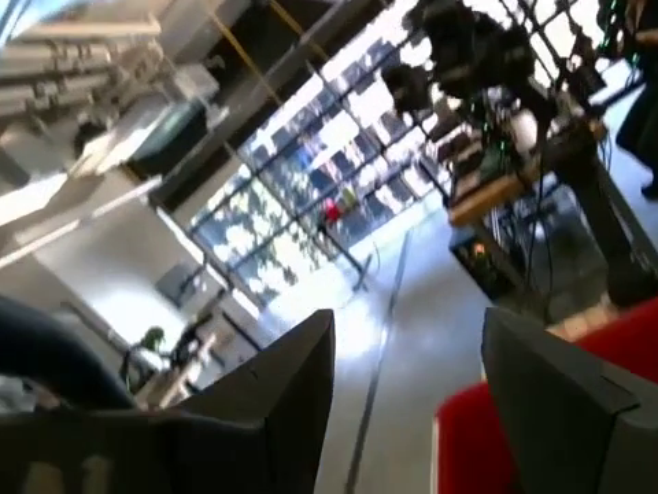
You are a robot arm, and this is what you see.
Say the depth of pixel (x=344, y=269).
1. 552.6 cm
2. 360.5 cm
1. 552.6 cm
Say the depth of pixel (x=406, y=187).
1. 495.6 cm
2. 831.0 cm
1. 495.6 cm
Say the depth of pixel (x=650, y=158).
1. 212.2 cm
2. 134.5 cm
1. 212.2 cm
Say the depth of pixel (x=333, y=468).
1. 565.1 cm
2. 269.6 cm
2. 269.6 cm
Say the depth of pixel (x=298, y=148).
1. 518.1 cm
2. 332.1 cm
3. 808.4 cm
1. 518.1 cm
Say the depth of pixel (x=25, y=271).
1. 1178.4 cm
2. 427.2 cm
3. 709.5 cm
2. 427.2 cm
